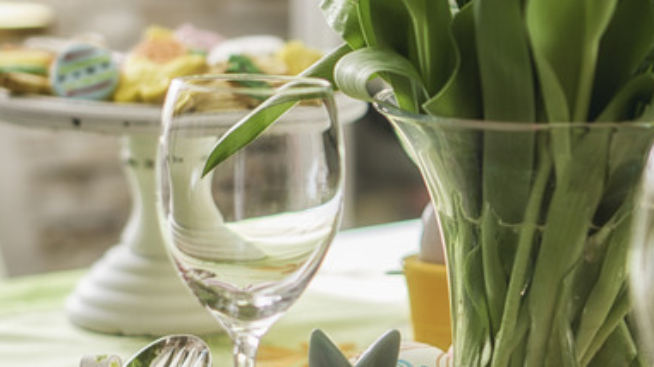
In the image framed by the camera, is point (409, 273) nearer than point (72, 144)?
Yes

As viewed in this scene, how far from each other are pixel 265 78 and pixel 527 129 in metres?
0.11

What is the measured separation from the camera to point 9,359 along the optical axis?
996mm

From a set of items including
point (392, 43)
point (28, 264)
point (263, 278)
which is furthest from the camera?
point (28, 264)

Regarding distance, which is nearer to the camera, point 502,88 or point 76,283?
point 502,88

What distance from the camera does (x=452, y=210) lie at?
0.69m

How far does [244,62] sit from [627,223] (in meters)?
0.55

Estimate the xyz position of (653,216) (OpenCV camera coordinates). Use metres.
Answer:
(0.11, 0.01, 0.52)

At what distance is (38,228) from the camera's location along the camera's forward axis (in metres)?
2.80

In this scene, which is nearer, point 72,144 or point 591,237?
point 591,237

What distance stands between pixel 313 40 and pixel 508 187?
95.3 inches

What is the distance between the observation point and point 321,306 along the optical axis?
3.74 feet

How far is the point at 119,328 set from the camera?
1062mm

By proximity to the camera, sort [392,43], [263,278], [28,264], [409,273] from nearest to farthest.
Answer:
[263,278], [392,43], [409,273], [28,264]

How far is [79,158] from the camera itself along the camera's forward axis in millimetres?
2847

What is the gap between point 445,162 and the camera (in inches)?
26.4

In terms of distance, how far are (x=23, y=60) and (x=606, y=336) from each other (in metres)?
0.66

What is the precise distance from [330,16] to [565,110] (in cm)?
16

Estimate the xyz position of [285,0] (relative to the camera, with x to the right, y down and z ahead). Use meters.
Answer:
(-0.09, -0.38, 3.14)

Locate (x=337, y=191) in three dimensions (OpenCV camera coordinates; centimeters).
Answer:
(0, 0, 63)

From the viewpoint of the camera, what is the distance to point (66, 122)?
1.08 metres

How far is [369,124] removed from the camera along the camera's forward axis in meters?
3.24

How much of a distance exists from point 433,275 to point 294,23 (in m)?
2.27
